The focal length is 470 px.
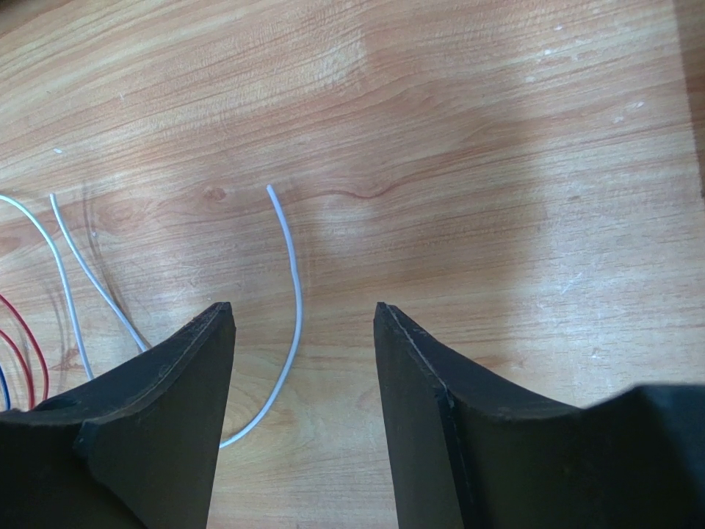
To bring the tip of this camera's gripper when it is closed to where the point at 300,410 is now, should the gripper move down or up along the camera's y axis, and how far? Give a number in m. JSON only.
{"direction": "down", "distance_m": 0.039}

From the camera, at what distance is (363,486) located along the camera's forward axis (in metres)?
0.177

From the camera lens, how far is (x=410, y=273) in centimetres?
16.2

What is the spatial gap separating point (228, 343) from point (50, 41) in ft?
0.522

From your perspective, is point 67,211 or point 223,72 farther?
point 67,211

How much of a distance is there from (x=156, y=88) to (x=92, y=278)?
8.7cm

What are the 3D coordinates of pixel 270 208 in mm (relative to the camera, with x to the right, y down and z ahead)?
(-30, -21, 172)

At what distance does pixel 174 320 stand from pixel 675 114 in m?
0.181

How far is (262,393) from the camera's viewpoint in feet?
0.601

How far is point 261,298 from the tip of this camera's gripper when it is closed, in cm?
3.5

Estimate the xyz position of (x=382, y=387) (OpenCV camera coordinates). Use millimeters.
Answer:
(8, 34, 132)

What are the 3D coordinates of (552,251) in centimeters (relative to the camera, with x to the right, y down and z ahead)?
(6.0, -0.4, 14.9)

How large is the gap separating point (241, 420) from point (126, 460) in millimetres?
132

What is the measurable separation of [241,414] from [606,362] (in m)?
0.130

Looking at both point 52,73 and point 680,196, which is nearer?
point 680,196

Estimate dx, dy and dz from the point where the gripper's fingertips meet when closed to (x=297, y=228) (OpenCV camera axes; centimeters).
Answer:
(-0.4, -3.0, 2.1)

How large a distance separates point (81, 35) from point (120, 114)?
38mm

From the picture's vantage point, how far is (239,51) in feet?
0.547

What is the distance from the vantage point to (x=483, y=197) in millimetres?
152

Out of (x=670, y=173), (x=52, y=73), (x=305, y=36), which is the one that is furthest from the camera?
(x=52, y=73)

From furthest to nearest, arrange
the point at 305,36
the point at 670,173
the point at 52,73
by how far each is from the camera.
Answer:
the point at 52,73, the point at 305,36, the point at 670,173

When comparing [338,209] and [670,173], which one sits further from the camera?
[338,209]

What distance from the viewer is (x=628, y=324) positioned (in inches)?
5.77

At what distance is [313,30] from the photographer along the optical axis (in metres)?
0.159

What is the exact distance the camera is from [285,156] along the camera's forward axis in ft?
0.550

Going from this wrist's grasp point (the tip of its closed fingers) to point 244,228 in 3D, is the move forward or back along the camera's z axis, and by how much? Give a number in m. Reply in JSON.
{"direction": "forward", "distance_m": 0.027}

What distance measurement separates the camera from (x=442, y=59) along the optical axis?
150 millimetres
